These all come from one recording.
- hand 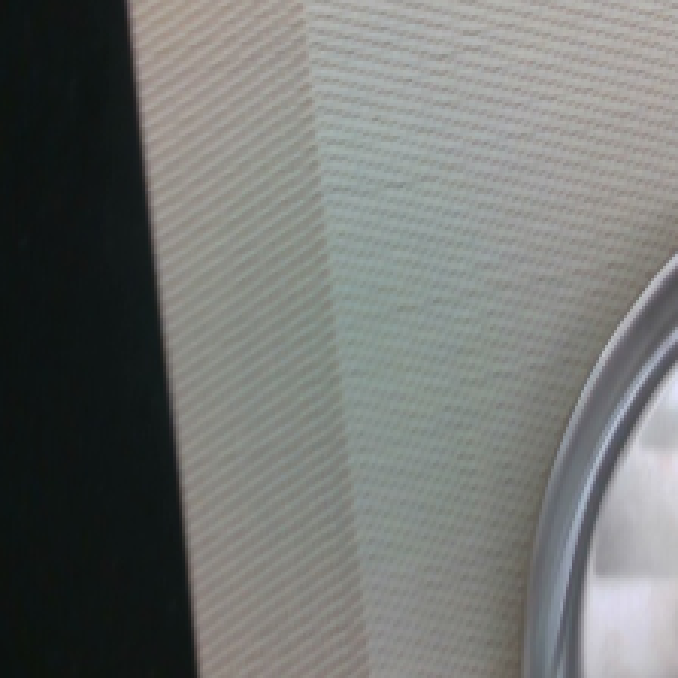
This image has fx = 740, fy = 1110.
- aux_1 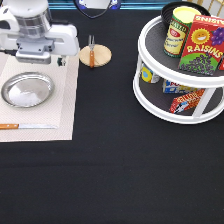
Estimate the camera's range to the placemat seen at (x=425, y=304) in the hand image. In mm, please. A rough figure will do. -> around 187 millimeters
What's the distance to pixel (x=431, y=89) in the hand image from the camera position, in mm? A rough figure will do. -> around 188 millimeters
